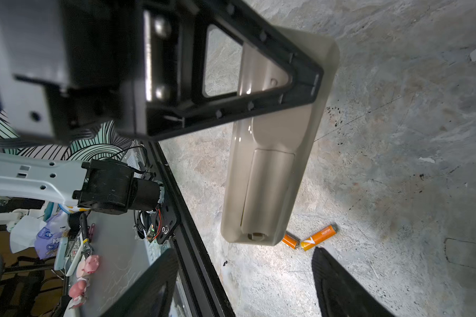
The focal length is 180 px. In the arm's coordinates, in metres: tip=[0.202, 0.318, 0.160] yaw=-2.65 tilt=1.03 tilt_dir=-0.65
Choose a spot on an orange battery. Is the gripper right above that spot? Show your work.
Orange battery: pixel (319, 237)
Spot straight below the gripper: (316, 248)
Offset right in the picture ≈ 0.007 m
Offset up in the picture ≈ 0.010 m
Picture right, in the arm's axes = (cos(yaw), sin(yaw)) = (cos(-2.65), sin(-2.65)) = (-0.882, -0.472)
Picture up, in the arm's axes = (-sin(yaw), cos(yaw)) = (0.472, -0.882)
Move = offset right × picture right + offset up × picture up = 0.007 × (-0.882, -0.472) + 0.010 × (0.472, -0.882) = (-0.001, -0.012) m
New position = tip + move = (0.202, 0.318) + (-0.001, -0.012) = (0.201, 0.306) m
Distance to move = √((-0.001)² + (-0.012)²) = 0.012 m
Lined up (within 0.02 m)? 0.012 < 0.02, so yes
